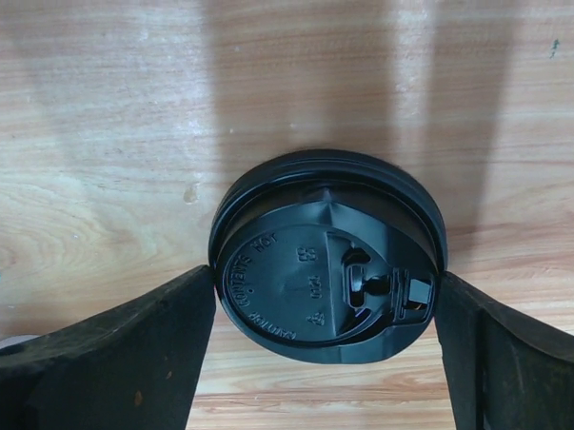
With the gripper opened to 10 centimetres, will the lid fit between the fingers? -> Yes.
Depth to the lid, please. Give it in cm. -> 13.2
